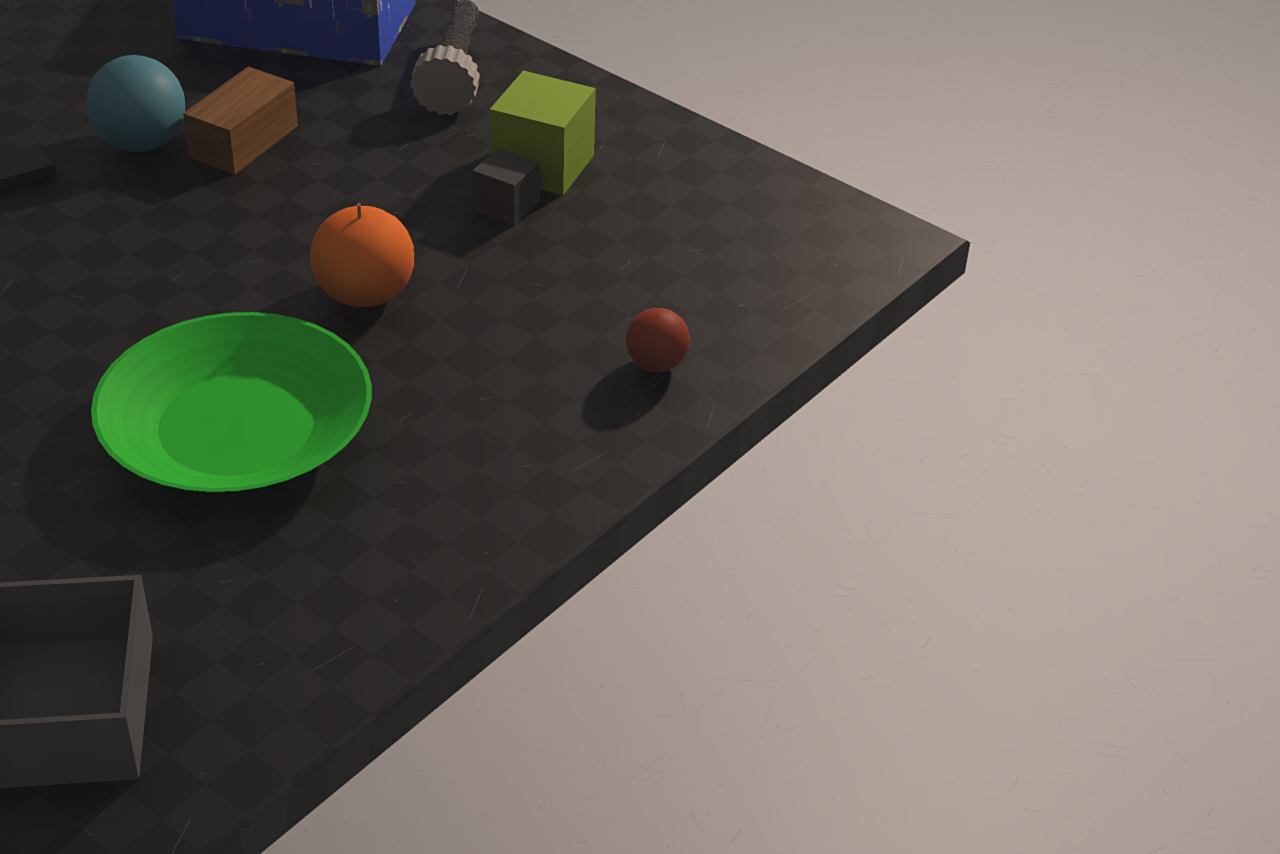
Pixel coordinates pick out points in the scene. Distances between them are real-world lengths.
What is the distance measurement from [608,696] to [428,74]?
0.788 meters

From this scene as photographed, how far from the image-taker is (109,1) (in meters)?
1.535

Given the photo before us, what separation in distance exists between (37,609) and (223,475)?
5.99 inches

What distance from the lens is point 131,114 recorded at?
133.4 centimetres

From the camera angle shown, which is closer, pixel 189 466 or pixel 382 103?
pixel 189 466

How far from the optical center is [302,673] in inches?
40.26

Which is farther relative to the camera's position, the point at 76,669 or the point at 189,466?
the point at 189,466

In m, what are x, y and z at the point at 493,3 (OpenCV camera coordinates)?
(-0.227, -0.656, 3.027)

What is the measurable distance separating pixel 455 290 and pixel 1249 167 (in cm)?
180.2

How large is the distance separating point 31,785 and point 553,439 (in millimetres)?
364

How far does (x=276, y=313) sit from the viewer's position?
1248 millimetres

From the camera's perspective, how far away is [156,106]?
133.9 cm

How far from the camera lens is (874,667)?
2.026 m

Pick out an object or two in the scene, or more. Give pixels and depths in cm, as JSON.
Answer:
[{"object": "cube", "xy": [546, 126], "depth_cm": 132.8}, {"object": "ball", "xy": [657, 340], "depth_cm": 119.1}]

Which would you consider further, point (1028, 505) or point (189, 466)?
point (1028, 505)

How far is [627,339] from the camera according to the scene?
47.40 inches

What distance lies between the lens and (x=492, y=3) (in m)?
3.027

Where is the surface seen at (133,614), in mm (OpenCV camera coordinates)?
(-255, 95, 986)
